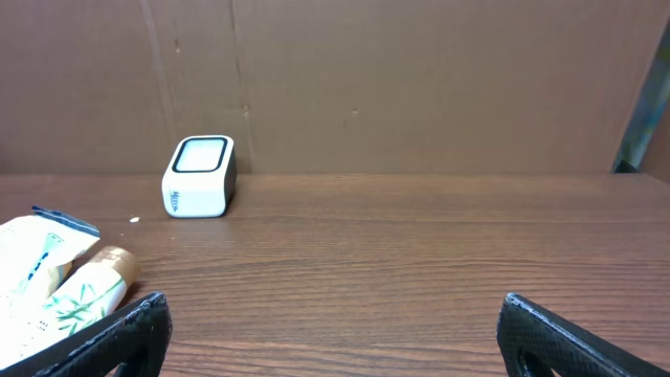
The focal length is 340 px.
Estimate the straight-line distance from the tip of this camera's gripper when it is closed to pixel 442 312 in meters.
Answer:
0.273

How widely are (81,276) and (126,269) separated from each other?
3.8cm

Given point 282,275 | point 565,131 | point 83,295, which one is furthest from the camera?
point 565,131

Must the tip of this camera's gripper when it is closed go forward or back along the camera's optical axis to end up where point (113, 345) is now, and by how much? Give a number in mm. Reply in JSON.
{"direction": "back", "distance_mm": 23}

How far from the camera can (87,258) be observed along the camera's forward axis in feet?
1.363

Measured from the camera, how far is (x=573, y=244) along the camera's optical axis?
1.403 feet

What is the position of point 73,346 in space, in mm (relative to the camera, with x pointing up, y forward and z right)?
(-30, 64, -49)

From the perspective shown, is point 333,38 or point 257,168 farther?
point 257,168

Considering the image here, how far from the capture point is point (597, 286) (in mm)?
358

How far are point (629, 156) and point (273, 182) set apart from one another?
0.654 meters

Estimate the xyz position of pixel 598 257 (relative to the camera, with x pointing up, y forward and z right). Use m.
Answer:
(-0.084, 0.403, 0.319)

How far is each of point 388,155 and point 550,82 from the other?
0.963 ft

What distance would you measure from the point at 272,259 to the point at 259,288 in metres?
0.051

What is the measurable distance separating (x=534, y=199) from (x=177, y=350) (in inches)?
21.01

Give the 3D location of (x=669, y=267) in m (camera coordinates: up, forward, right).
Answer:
(-0.092, 0.385, 0.386)

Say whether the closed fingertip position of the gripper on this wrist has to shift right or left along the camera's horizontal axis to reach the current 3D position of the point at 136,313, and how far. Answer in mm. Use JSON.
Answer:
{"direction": "left", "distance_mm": 46}

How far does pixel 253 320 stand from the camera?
0.324 metres

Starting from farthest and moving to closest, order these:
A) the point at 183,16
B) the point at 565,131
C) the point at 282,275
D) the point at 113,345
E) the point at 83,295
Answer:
the point at 565,131
the point at 183,16
the point at 282,275
the point at 83,295
the point at 113,345

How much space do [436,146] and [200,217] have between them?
421 mm

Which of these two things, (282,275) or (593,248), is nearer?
(282,275)

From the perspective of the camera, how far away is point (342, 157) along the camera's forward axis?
25.11 inches

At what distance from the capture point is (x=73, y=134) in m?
0.638

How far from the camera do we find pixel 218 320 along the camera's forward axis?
0.325 m

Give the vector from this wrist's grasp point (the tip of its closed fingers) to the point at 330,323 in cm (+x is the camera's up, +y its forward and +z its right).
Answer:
(-9.3, 22.5, -0.1)

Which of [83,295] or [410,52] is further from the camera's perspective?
[410,52]

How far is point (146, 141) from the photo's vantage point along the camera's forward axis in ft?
2.096

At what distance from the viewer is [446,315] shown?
12.82 inches
